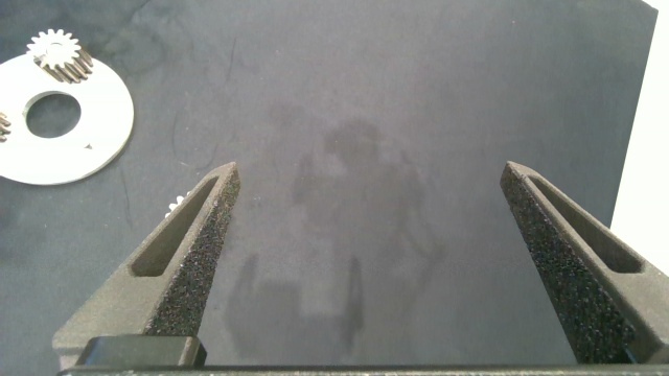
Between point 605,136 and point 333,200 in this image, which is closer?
point 333,200

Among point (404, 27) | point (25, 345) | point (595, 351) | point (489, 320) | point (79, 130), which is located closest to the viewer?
point (595, 351)

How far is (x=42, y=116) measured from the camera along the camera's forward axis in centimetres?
33.1

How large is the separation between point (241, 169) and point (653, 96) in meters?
0.58

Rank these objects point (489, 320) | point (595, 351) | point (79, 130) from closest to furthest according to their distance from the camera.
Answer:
point (595, 351) < point (79, 130) < point (489, 320)

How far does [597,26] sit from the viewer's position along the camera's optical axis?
1.648 feet

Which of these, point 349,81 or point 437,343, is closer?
point 437,343

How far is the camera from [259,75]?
1.261 feet

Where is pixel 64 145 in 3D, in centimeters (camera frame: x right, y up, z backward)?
(-26.3, 4.1, -32.2)

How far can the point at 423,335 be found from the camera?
35.0 centimetres

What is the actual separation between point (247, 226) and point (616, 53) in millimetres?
574

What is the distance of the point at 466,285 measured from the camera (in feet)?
1.22

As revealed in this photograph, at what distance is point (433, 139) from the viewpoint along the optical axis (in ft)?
1.33

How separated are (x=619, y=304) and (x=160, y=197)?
354 millimetres

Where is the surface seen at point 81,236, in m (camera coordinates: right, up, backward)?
(-0.241, -0.045, -0.314)

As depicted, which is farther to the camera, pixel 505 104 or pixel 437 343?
pixel 505 104

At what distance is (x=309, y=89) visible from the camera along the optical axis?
0.39 m

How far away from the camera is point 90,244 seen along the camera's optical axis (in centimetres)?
31.4

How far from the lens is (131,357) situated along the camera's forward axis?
0.06 m

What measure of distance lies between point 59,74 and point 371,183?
326mm

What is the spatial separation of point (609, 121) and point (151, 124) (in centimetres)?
57.9

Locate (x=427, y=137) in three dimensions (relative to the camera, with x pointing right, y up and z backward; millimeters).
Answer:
(105, 61, -405)

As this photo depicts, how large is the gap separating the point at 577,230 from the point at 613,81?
1.743 feet
